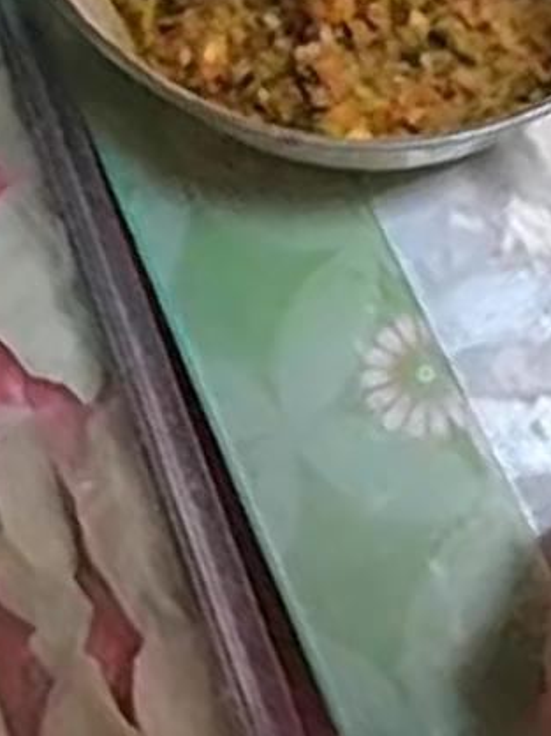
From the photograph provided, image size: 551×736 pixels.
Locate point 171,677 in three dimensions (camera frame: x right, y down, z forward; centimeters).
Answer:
(-3.1, 9.2, 42.7)

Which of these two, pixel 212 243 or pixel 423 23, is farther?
pixel 212 243

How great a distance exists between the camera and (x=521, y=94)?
1.291 feet

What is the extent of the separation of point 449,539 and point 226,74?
152 millimetres

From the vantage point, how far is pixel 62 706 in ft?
1.39

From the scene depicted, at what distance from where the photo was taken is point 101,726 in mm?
417

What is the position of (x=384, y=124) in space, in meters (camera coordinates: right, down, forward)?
(0.031, -0.069, 0.384)

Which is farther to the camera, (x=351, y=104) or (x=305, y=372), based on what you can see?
(x=305, y=372)

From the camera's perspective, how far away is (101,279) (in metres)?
0.43

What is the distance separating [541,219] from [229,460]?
4.90 inches

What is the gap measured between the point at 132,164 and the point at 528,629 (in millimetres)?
191

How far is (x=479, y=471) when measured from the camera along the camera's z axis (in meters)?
0.42

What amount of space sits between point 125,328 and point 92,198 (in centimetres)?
4.6

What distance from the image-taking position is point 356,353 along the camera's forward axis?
431 millimetres

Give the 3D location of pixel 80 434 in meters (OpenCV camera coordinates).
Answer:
(-0.062, 0.020, 0.446)

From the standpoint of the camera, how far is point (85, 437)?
44.6 centimetres

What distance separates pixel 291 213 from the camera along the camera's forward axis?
1.458 feet

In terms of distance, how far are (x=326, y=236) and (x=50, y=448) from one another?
4.31 inches

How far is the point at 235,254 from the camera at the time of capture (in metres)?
0.44

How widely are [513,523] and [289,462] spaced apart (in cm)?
6.9
